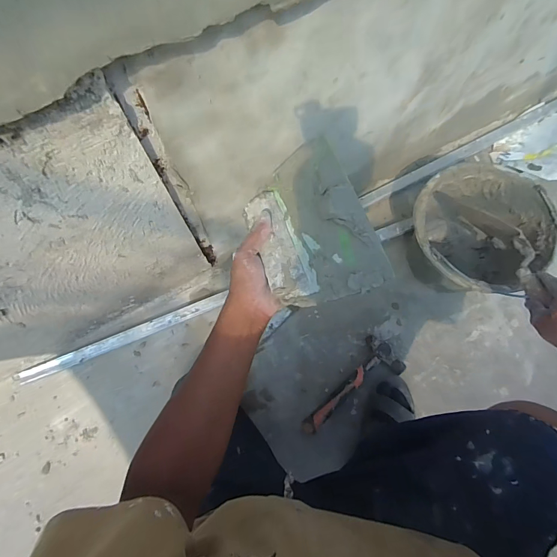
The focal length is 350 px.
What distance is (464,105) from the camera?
83.1cm

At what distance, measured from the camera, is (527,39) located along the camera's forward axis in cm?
72.4

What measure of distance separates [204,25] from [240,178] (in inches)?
11.72

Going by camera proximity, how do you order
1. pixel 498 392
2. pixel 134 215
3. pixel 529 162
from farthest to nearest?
pixel 529 162
pixel 498 392
pixel 134 215

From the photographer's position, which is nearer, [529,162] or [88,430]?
[88,430]

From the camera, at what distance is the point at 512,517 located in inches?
13.62

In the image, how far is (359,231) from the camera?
1.268 ft

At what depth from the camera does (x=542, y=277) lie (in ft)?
1.825

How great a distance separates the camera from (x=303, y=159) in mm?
445

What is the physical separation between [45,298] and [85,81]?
1.391 feet

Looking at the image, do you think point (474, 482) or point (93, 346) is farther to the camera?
point (93, 346)

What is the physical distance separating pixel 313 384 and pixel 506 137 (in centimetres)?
88.1

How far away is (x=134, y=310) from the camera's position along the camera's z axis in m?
0.854

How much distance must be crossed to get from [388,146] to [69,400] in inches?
37.39

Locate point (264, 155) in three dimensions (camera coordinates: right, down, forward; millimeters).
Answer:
(-23, -212, 598)

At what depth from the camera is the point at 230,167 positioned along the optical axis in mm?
579

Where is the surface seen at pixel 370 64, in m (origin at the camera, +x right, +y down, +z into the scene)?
(0.143, -0.333, 0.541)

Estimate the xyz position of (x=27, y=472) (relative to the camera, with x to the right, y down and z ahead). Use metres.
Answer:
(-0.551, 0.426, 0.765)

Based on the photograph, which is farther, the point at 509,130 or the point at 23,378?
the point at 509,130

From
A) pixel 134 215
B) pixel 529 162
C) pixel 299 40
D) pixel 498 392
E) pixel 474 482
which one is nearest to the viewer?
pixel 474 482

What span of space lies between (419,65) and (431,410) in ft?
2.309

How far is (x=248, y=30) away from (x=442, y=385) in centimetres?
78.6

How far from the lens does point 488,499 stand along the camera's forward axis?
14.10 inches
